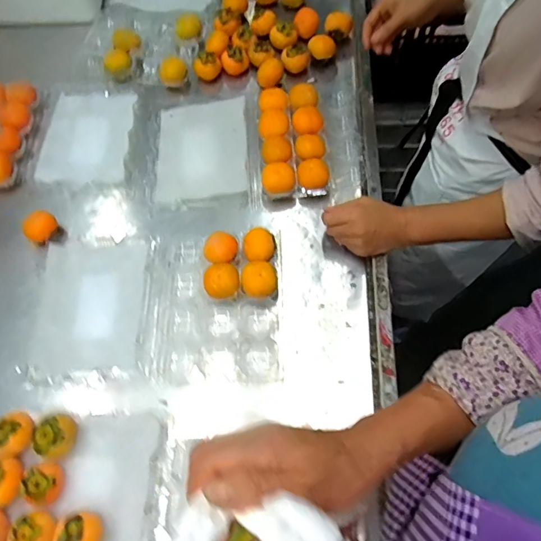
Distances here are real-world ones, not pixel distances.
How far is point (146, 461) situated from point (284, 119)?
1.816ft

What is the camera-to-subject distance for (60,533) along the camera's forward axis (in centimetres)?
49.0

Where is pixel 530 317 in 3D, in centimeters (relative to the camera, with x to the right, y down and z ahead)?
(21.7, 3.9, 37.3)

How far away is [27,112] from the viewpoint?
0.777 metres

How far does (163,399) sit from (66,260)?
26.4 cm

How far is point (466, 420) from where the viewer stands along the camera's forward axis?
0.341m

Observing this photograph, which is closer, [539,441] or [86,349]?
[539,441]

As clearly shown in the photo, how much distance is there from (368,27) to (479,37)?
284 millimetres

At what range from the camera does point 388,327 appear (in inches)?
23.25

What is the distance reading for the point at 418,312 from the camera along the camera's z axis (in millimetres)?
1027

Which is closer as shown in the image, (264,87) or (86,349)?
(86,349)

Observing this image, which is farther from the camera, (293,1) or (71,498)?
(293,1)

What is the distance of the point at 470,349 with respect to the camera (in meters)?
0.371

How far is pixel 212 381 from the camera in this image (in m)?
0.589

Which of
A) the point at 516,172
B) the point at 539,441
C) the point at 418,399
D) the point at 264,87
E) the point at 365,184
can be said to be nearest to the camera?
the point at 539,441

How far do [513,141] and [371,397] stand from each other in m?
0.373

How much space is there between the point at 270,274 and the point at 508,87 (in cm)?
35.5

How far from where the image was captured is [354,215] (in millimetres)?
607

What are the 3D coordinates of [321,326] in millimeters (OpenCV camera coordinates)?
(71, 78, 624)

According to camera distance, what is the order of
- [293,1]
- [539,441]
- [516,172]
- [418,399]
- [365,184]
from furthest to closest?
1. [293,1]
2. [365,184]
3. [516,172]
4. [418,399]
5. [539,441]

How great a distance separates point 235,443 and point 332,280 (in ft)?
1.216

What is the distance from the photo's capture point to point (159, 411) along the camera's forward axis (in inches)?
22.58

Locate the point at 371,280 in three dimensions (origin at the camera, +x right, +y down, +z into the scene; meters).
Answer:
(0.143, 0.015, 0.633)
